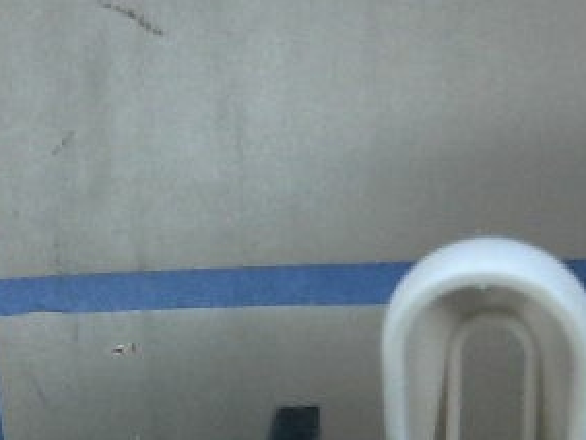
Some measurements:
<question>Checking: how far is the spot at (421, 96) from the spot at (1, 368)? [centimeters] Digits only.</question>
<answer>12.7</answer>
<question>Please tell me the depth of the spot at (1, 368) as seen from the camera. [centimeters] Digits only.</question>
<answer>25.1</answer>
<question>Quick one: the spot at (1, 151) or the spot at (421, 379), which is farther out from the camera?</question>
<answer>spot at (1, 151)</answer>
